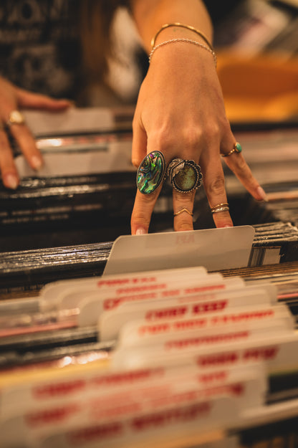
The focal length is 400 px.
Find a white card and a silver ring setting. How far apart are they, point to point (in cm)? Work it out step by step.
White card: pixel (181, 250), depth ≈ 28.9 cm
Silver ring setting: pixel (184, 175), depth ≈ 33.0 cm
Gap in the image plane ≈ 5.9 cm
Depth gap = 33.0 - 28.9 = 4.1 cm
Total distance = √(gap in the image plane² + depth gap²) = √(5.9² + 4.1²) = 7.2 cm
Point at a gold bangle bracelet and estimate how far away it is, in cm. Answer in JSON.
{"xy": [181, 26], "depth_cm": 37.4}
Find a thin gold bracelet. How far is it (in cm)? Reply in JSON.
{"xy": [183, 41], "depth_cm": 36.0}
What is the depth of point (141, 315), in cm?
24.4
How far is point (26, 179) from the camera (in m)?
0.374
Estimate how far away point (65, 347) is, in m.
0.245
